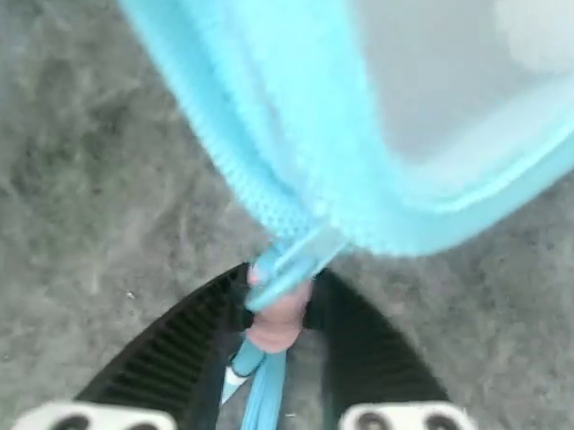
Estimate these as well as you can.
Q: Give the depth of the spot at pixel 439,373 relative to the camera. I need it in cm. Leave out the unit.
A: 13.7
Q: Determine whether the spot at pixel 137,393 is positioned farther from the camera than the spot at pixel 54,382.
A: Nope.
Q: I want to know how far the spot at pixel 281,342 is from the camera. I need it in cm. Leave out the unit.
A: 12.4
